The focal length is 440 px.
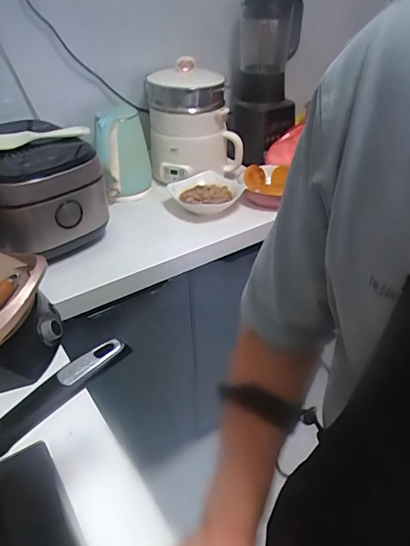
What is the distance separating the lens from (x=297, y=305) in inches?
14.19

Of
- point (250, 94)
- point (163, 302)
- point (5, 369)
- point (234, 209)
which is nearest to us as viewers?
point (5, 369)

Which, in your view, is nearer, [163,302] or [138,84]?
[163,302]

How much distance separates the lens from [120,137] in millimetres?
1041

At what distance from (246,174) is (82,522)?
2.921 ft

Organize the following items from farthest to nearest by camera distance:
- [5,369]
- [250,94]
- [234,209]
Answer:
[250,94] > [234,209] > [5,369]

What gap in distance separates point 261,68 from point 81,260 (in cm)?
78.4

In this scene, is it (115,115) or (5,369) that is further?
(115,115)

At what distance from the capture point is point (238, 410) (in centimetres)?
42.3

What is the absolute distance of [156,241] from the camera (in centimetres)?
104.5

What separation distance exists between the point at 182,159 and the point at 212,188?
0.133 m

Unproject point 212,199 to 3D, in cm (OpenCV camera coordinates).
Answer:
(1.8, -18.1, 107.4)

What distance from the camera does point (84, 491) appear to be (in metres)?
0.603

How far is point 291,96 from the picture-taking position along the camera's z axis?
1.365 m

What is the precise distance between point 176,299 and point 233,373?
59.2 cm

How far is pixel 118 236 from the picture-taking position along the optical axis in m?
0.996

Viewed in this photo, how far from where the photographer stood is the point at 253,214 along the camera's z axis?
107.8cm

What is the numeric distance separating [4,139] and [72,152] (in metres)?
0.130

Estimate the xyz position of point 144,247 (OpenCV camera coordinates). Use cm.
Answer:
(-14.3, -6.0, 102.9)

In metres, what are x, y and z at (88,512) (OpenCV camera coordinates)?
(-0.159, 0.326, 0.596)

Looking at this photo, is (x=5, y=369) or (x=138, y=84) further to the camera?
(x=138, y=84)

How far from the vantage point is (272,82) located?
4.304 ft

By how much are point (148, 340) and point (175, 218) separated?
307 mm
